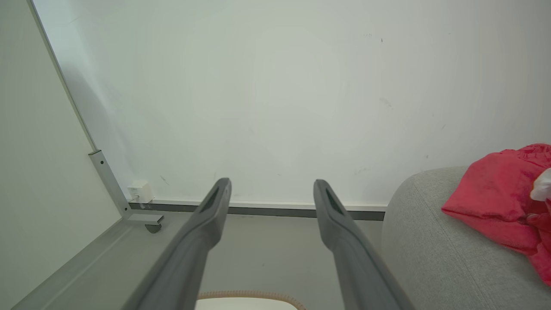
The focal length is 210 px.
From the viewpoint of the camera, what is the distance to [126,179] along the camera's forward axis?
40.27 inches

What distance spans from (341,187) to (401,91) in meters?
0.355

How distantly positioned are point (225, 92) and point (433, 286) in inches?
27.99

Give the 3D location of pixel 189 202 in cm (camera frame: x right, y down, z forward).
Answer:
(-39.6, 14.4, 97.4)

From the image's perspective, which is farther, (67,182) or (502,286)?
(67,182)

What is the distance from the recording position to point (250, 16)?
1.917 ft

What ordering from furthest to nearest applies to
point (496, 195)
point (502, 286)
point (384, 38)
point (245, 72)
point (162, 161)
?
point (162, 161) > point (245, 72) > point (384, 38) > point (496, 195) > point (502, 286)

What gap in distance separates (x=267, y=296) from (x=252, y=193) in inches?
18.34

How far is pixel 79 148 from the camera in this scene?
0.744 m

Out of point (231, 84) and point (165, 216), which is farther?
point (165, 216)

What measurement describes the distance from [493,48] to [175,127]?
0.992 meters

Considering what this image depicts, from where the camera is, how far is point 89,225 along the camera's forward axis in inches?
30.20

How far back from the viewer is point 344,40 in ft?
1.833

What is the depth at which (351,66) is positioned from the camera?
22.93 inches

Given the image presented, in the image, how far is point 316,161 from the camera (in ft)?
2.440

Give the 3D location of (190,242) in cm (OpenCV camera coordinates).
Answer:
(-3.0, 2.5, 7.4)

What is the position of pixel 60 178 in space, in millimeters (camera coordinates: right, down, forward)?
(-721, 25, 680)

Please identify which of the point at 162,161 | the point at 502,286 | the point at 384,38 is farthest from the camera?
the point at 162,161

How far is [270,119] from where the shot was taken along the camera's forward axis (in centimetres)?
71.1

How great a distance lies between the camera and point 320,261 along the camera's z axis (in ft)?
2.199

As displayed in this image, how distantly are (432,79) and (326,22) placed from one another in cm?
32.3

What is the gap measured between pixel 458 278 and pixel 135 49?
100.7 cm

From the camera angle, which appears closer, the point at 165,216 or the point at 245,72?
the point at 245,72
